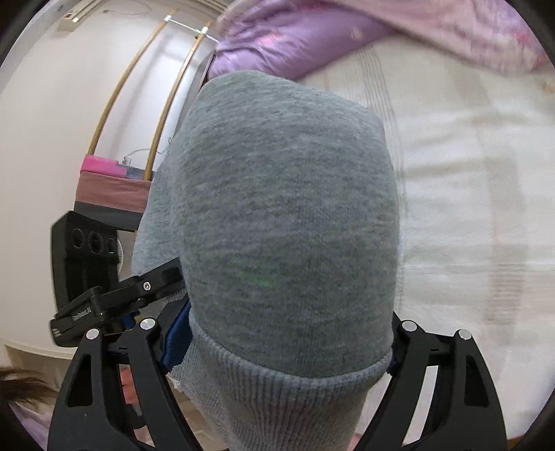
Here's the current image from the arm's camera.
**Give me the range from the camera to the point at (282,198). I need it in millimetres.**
66 millimetres

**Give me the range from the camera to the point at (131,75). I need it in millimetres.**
1287 millimetres

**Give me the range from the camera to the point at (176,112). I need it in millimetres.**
1600 millimetres

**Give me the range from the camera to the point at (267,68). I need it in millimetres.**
539 millimetres

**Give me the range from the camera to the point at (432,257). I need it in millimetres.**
262 millimetres

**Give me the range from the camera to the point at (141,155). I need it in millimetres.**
1490 millimetres

